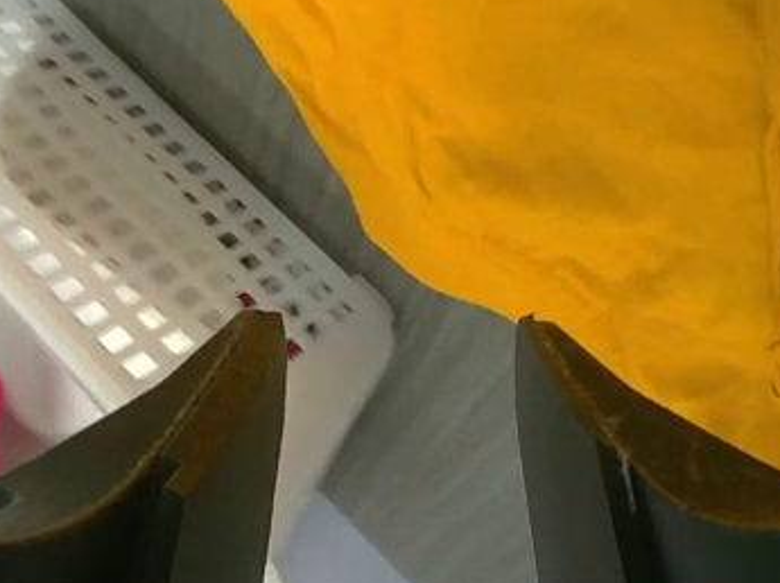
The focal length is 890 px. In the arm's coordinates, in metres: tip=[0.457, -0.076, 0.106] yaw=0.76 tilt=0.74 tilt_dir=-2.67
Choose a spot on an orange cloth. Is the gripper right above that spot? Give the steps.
Orange cloth: pixel (695, 7)
Going straight down, the gripper lands at: (652, 121)
Offset right in the image ≈ 0.004 m
Offset up in the image ≈ 0.029 m
Image right, in the arm's axes = (cos(yaw), sin(yaw)) = (cos(0.76), sin(0.76)) = (0.725, 0.689)
Image up, in the arm's axes = (-sin(yaw), cos(yaw)) = (-0.689, 0.725)
Move = offset right × image right + offset up × image up = 0.004 × (0.725, 0.689) + 0.029 × (-0.689, 0.725) = (-0.017, 0.024) m
Target = tip + move = (0.457, -0.076) + (-0.017, 0.024) = (0.440, -0.052) m
Distance to move = √((-0.017)² + 0.024²) = 0.029 m
Lined up (within 0.02 m)? 0.029 ≥ 0.02, so no
